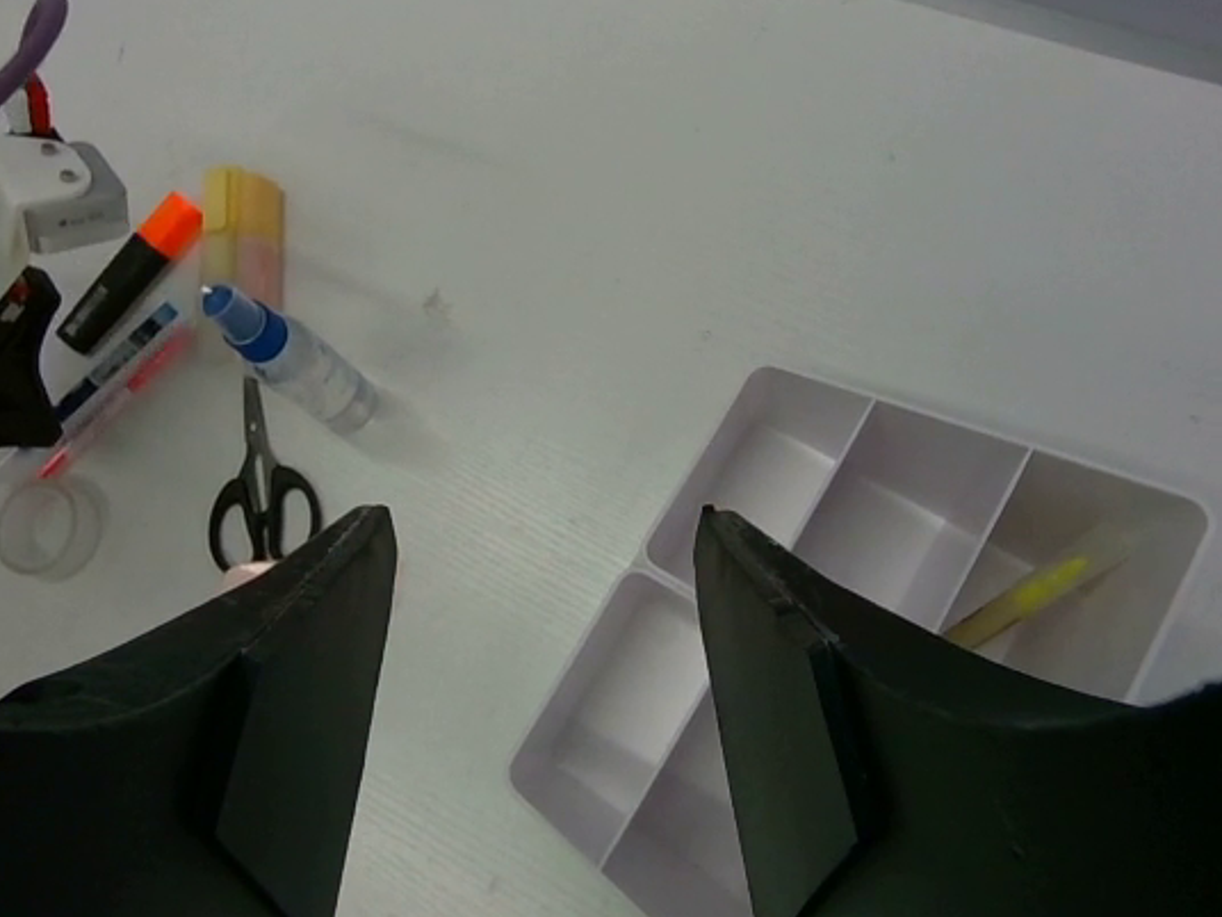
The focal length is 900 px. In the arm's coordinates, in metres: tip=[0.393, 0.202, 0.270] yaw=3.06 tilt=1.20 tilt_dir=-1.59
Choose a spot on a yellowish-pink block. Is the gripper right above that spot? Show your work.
Yellowish-pink block: pixel (245, 231)
Where the gripper would land: (656, 649)
Error right in the image: about -0.213 m
Error up in the image: about 0.223 m
Image right, in the arm's axes = (cos(yaw), sin(yaw)) = (cos(3.06), sin(3.06)) = (-0.997, 0.082)
Image up, in the arm's axes = (-sin(yaw), cos(yaw)) = (-0.082, -0.997)
Move = error right * image right + error up * image up = -0.213 * (-0.997, 0.082) + 0.223 * (-0.082, -0.997) = (0.194, -0.240) m
New position = tip + move = (0.393, 0.202) + (0.194, -0.240) = (0.587, -0.038) m
Length of the move = sqrt(0.194^2 + (-0.240)^2) = 0.309 m
Lined up (within 0.02 m)? 0.309 >= 0.02, so no
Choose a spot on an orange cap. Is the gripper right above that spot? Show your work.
Orange cap: pixel (169, 224)
Where the gripper would land: (656, 649)
Error right in the image: about -0.262 m
Error up in the image: about 0.235 m
Image right, in the arm's axes = (cos(yaw), sin(yaw)) = (cos(3.06), sin(3.06)) = (-0.997, 0.082)
Image up, in the arm's axes = (-sin(yaw), cos(yaw)) = (-0.082, -0.997)
Move = error right * image right + error up * image up = -0.262 * (-0.997, 0.082) + 0.235 * (-0.082, -0.997) = (0.242, -0.256) m
New position = tip + move = (0.393, 0.202) + (0.242, -0.256) = (0.635, -0.054) m
Length of the move = sqrt(0.242^2 + (-0.256)^2) = 0.352 m
Lined up (within 0.02 m)? 0.352 >= 0.02, so no
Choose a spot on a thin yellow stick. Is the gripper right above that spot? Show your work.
Thin yellow stick: pixel (1024, 594)
Where the gripper would land: (656, 649)
Error right in the image: about 0.135 m
Error up in the image: about 0.012 m
Image right, in the arm's axes = (cos(yaw), sin(yaw)) = (cos(3.06), sin(3.06)) = (-0.997, 0.082)
Image up, in the arm's axes = (-sin(yaw), cos(yaw)) = (-0.082, -0.997)
Move = error right * image right + error up * image up = 0.135 * (-0.997, 0.082) + 0.012 * (-0.082, -0.997) = (-0.136, -0.001) m
New position = tip + move = (0.393, 0.202) + (-0.136, -0.001) = (0.257, 0.201) m
Length of the move = sqrt((-0.136)^2 + (-0.001)^2) = 0.136 m
Lined up (within 0.02 m)? 0.136 >= 0.02, so no
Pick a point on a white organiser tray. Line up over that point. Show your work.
White organiser tray: pixel (767, 461)
Where the gripper would land: (656, 649)
Error right in the image: about 0.055 m
Error up in the image: about 0.082 m
Image right, in the arm's axes = (cos(yaw), sin(yaw)) = (cos(3.06), sin(3.06)) = (-0.997, 0.082)
Image up, in the arm's axes = (-sin(yaw), cos(yaw)) = (-0.082, -0.997)
Move = error right * image right + error up * image up = 0.055 * (-0.997, 0.082) + 0.082 * (-0.082, -0.997) = (-0.062, -0.077) m
New position = tip + move = (0.393, 0.202) + (-0.062, -0.077) = (0.331, 0.125) m
Length of the move = sqrt((-0.062)^2 + (-0.077)^2) = 0.099 m
Lined up to begin with (within 0.02 m)? 0.099 >= 0.02, so no
